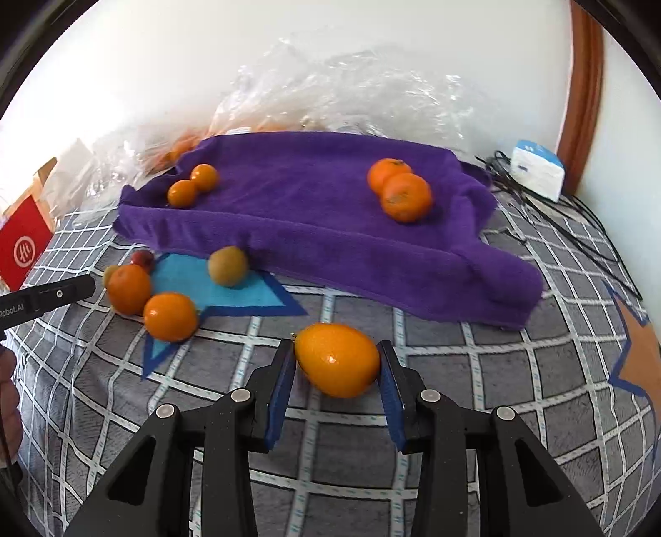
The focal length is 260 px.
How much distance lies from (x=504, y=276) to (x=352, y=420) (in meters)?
0.11

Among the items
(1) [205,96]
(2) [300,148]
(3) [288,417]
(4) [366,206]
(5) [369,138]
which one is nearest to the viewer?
(3) [288,417]

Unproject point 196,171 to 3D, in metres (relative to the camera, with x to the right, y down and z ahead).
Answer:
(-0.149, -0.110, 0.245)

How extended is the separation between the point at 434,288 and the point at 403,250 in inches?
1.12

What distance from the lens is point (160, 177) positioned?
0.801 ft

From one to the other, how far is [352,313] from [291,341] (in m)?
0.05

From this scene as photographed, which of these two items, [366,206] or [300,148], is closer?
[366,206]

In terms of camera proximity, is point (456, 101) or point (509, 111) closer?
point (456, 101)

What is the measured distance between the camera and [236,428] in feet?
0.20

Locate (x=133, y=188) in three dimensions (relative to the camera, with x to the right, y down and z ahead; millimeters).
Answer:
(-221, -92, 215)

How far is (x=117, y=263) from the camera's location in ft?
0.63

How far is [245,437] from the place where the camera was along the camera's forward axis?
0.196 feet

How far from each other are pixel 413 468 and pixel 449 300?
0.308 ft

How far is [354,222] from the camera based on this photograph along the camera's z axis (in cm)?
20.7

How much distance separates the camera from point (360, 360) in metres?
0.10

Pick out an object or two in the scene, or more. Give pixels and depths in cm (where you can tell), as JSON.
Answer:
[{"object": "oval orange fruit", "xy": [334, 352], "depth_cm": 10.0}, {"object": "purple towel", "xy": [314, 213], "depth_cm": 21.8}, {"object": "red bag", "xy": [21, 248]}]

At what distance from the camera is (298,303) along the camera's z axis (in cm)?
15.8

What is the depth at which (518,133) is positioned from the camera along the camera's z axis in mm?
355
